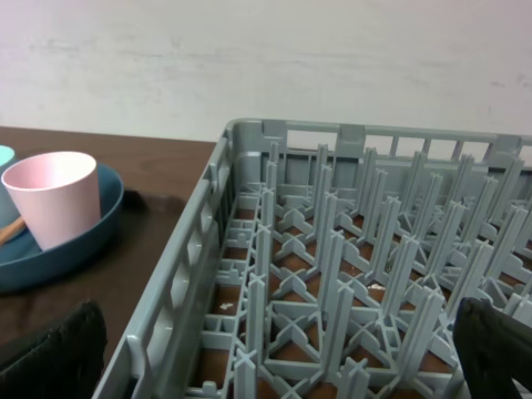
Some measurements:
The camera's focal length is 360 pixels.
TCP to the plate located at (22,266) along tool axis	6.4 in.
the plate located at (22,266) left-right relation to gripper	Left.
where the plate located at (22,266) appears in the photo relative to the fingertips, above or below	Above.
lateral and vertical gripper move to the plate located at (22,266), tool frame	7.8 in left, 3.8 in down.
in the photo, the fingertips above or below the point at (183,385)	Above.
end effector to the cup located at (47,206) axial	8.0 in.
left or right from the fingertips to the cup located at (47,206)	Left.
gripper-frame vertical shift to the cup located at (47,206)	2.5 in down.
